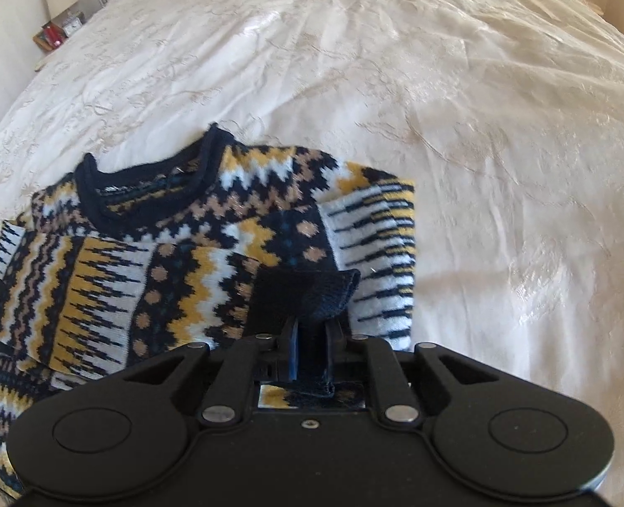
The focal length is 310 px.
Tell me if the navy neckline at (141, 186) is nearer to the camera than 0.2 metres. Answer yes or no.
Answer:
No.
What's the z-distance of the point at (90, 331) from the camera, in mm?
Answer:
Roughly 185 millimetres from the viewpoint.
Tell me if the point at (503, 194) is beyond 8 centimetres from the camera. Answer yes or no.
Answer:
Yes.
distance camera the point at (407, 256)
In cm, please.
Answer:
Around 17.4 centimetres.
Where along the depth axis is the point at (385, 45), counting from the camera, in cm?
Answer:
The depth is 29.3 centimetres.
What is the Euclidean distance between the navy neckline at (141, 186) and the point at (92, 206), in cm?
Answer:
Best guess: 6.0 centimetres.
